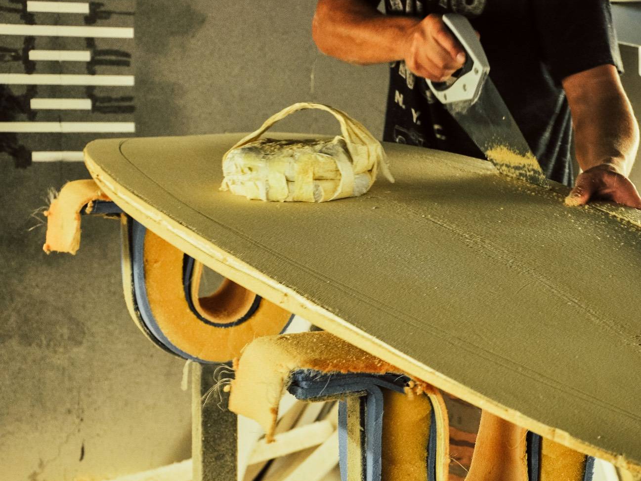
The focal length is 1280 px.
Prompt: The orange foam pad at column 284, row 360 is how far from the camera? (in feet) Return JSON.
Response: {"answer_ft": 6.0}

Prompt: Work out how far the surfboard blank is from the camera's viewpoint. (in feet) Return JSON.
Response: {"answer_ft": 6.0}

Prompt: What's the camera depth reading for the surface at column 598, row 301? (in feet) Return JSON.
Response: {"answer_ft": 6.1}

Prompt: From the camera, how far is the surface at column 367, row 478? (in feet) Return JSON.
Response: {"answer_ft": 6.2}

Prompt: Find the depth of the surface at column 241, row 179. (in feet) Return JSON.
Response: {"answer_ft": 7.2}

